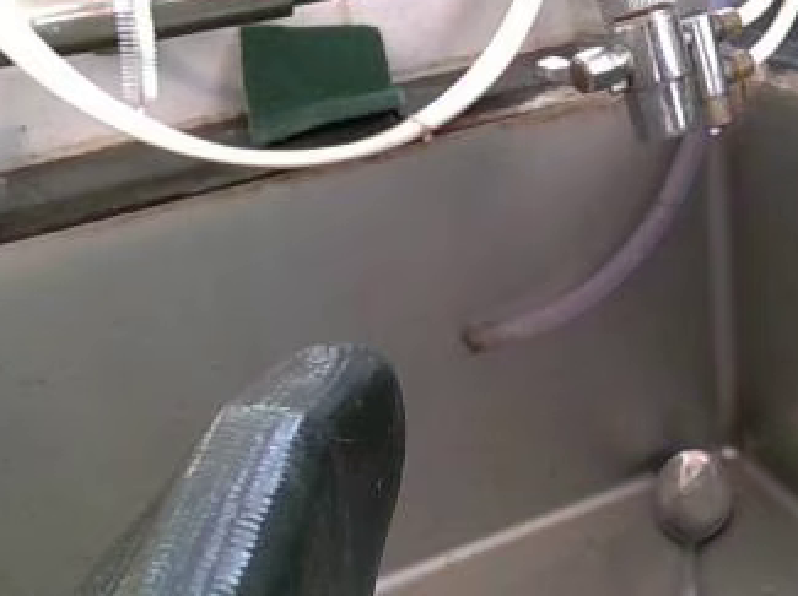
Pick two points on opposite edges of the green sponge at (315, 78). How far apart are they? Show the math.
Actual span ≈ 6.0 cm
Opposite edges: (246, 86), (388, 71)
Span in pixels = sqrt((388 - 246)^2 + (86 - 71)^2) = 143 px
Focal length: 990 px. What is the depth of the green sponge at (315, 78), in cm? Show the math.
Distance from the camera = focal length * actual span / span in pixels = 990 * 6.0 / 143 = 41.5 cm
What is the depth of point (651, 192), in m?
0.459
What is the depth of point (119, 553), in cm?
6.6
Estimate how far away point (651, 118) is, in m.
0.315
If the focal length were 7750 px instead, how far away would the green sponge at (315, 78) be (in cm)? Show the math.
Distance from the camera = focal length * actual span / span in pixels = 7750 * 6.0 / 143 = 325.2 cm
